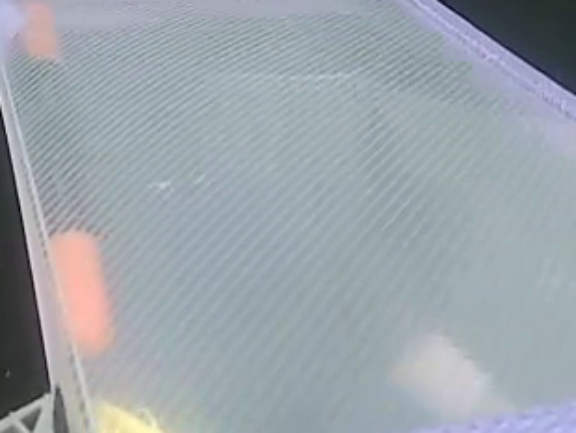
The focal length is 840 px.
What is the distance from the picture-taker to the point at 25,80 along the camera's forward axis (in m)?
0.241

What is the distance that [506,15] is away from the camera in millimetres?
308

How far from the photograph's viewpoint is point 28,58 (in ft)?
0.805

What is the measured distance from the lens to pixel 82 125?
9.23 inches
